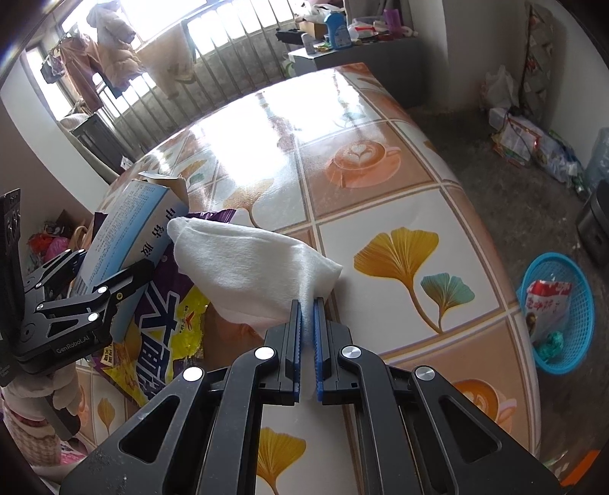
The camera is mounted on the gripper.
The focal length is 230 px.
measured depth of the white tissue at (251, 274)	13.2 cm
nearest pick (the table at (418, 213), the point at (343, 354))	the point at (343, 354)
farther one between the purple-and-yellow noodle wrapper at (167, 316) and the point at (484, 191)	the point at (484, 191)
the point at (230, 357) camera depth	13.8 cm
